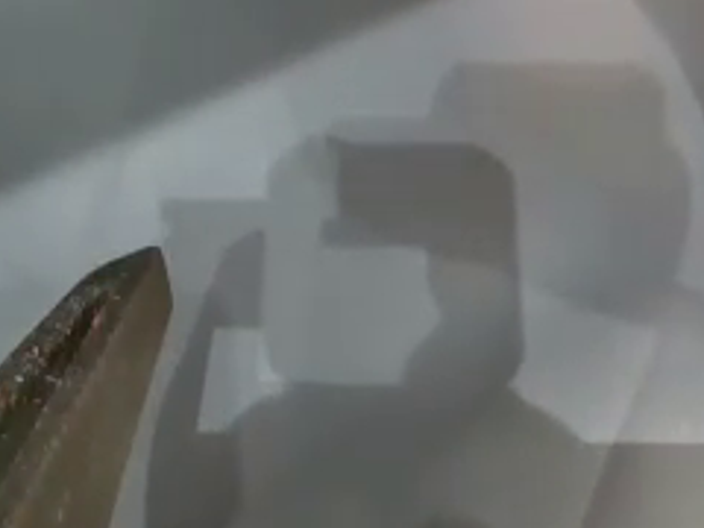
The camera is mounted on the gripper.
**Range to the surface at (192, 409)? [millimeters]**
The depth is 165 millimeters.

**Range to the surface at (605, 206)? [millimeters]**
The depth is 168 millimeters.

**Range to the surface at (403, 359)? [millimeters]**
The depth is 163 millimeters.

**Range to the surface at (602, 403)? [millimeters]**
The depth is 157 millimeters.

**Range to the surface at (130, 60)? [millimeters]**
The depth is 187 millimeters.

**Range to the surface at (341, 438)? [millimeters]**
The depth is 160 millimeters.

